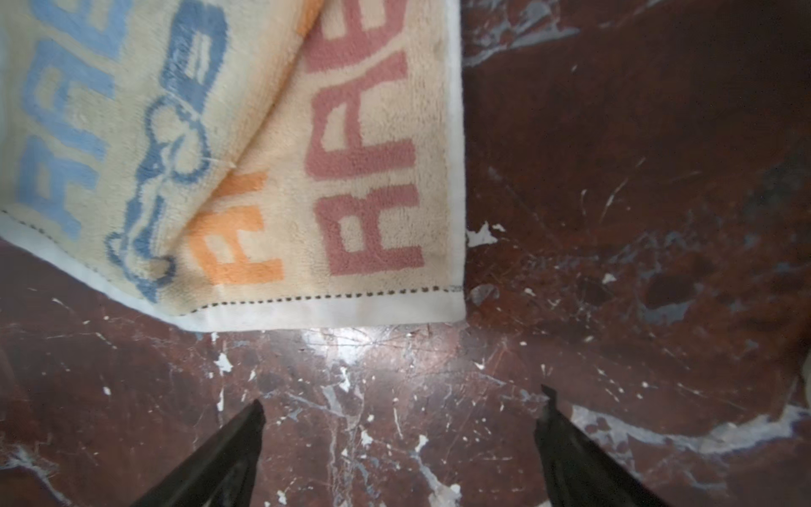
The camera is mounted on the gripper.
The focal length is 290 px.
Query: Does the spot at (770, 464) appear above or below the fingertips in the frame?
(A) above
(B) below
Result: B
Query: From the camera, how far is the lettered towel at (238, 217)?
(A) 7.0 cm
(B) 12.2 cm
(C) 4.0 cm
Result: B
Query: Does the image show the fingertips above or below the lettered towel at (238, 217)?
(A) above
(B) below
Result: B
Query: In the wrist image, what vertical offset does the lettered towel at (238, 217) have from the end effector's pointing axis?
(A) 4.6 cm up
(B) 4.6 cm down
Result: A
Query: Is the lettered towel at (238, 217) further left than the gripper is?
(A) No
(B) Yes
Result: B
